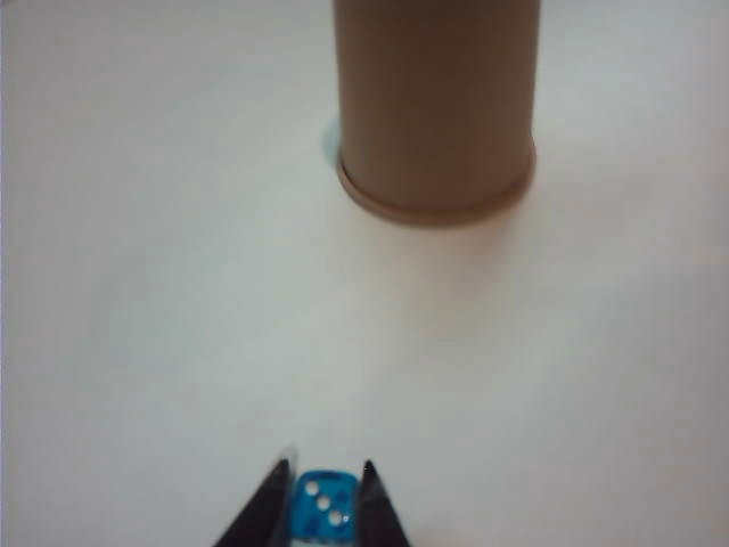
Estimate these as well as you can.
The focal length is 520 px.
Query: Which one is deeper in the image, the spot at x=477, y=500 or the spot at x=265, y=236?
Result: The spot at x=265, y=236.
Query: From the camera's viewpoint, is the spot at x=276, y=87 closer in than the spot at x=425, y=293? Answer yes or no.
Result: No.
Query: From where this photo was taken, how far away is the spot at x=66, y=47?
Result: 26.5cm.
Query: Camera-to-spot at x=222, y=294 range?
Result: 16.0cm.
